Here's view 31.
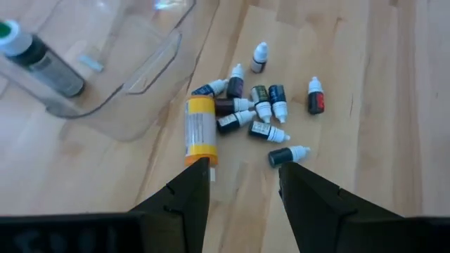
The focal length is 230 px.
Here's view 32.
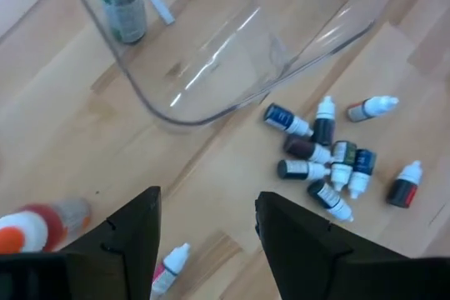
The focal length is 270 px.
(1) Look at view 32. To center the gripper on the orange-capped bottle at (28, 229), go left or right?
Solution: left
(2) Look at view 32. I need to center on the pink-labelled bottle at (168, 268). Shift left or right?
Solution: left
